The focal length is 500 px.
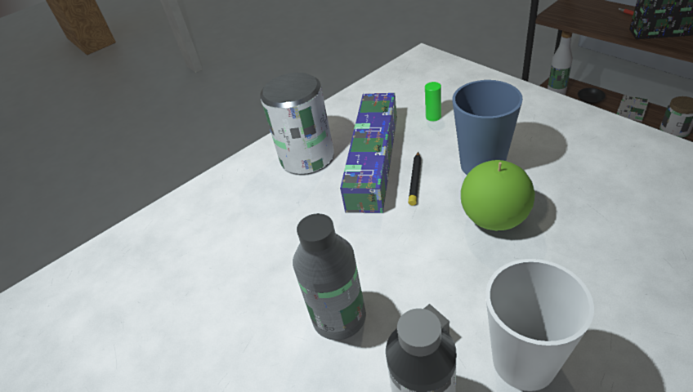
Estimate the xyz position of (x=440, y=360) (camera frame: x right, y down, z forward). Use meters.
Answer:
(0.065, 0.115, 0.345)

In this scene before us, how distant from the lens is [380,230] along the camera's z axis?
1.821 feet

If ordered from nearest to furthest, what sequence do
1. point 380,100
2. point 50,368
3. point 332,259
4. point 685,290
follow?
point 332,259 → point 685,290 → point 50,368 → point 380,100

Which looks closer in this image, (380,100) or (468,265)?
(468,265)

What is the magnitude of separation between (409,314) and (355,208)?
237 millimetres

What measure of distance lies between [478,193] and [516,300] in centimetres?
12.4

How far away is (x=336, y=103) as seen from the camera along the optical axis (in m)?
0.75

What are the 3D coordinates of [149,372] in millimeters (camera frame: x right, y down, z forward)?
(-186, 167, 467)

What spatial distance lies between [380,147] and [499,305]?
25.5 cm

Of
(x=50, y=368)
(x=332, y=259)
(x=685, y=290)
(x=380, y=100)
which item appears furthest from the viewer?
(x=380, y=100)

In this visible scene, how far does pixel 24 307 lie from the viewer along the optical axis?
54.6 cm

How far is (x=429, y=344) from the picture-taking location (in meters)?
0.33

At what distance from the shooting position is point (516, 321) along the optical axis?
0.43 m

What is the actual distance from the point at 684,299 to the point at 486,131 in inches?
9.43

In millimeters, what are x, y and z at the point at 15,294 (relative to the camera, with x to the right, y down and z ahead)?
(-375, 112, 562)

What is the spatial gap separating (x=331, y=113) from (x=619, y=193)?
0.39 meters

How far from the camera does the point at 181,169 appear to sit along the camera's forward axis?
2182mm

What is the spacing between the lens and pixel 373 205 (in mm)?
566

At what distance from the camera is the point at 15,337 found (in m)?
0.52

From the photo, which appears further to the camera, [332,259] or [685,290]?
[685,290]

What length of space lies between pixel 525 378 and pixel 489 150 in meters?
0.26

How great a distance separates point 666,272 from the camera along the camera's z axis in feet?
1.54
